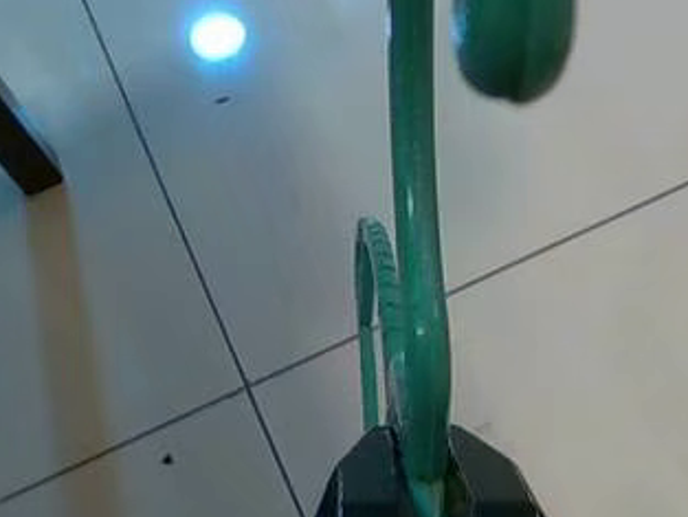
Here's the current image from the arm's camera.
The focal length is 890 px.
Of point (29,104) and point (427,282), which sits deeper in the scene? Answer in a sentence.
=> My answer is point (29,104).
Of point (23,504) and point (84,115), which sits deeper in the scene? Answer in a sentence.
=> My answer is point (84,115).
Tell me how far into the scene point (253,471) sits, measured from the camera. In cm, please. Tell me briefly.
=> Close to 73.1 cm.
how far is it point (253,471) to point (427,282)
In cm, please. Tell me briefly.
=> approx 67.0 cm
Camera distance of point (192,232), in cm? Tell me briefly.
=> 83.8 cm from the camera.
